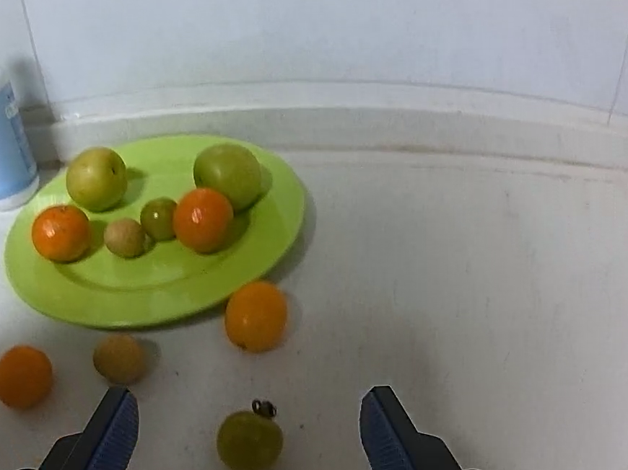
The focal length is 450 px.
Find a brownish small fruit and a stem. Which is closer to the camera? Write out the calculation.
Brownish small fruit: pixel (118, 359), depth ≈ 21.7 cm
Stem: pixel (264, 408), depth ≈ 18.9 cm
Depths: 18.9 < 21.7
Answer: stem
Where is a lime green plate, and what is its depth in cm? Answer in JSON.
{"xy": [286, 225], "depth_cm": 28.6}
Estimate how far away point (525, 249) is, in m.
0.283
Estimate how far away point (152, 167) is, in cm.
37.2
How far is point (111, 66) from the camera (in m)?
0.364
